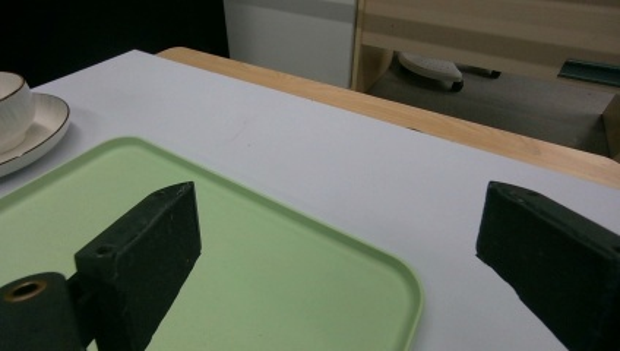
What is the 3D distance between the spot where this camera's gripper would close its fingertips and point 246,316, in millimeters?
152

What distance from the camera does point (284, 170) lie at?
1.123 feet

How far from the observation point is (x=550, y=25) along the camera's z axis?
40.03 inches

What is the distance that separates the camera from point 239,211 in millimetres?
296

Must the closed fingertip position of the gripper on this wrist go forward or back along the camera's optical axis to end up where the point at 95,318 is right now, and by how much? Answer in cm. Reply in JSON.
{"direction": "back", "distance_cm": 5.2}

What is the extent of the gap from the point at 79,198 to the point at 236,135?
17.3cm

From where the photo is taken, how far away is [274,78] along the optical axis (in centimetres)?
55.2

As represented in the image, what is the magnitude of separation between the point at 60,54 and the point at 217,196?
1035 millimetres

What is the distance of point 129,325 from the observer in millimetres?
62

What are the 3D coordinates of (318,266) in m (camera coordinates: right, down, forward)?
(0.007, 0.072, 0.252)

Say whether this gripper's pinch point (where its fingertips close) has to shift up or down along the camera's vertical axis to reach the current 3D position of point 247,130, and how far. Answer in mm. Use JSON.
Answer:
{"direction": "up", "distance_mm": 65}

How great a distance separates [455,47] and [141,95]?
1.152 m

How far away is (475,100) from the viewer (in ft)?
5.132

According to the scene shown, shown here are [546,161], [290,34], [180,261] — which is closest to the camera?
[180,261]

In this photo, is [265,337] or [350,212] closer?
[265,337]

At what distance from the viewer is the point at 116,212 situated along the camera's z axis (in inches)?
11.59

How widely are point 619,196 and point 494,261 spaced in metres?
0.343

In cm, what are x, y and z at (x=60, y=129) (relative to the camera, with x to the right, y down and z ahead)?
(-27.7, -5.2, 35.1)

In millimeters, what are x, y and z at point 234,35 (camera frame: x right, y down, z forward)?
(-382, -725, 1631)

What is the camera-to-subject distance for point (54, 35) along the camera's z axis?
948 millimetres

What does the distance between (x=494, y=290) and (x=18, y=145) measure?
49.8cm

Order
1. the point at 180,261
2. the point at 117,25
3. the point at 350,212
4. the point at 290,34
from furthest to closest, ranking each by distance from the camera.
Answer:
the point at 290,34 → the point at 117,25 → the point at 350,212 → the point at 180,261

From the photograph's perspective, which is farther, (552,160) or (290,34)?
(290,34)

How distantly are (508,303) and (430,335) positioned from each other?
68mm

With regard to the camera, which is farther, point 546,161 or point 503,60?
point 503,60

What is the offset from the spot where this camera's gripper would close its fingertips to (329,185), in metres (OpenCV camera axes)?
(0.013, 0.001, 0.213)

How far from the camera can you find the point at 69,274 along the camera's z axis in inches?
9.65
